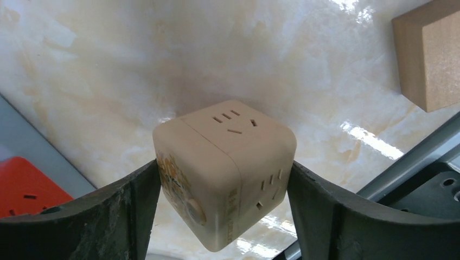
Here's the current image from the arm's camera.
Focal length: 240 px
**I'd like to know the width of the beige cube socket. Roughly is fine. Say it as you would aloud.**
eight centimetres

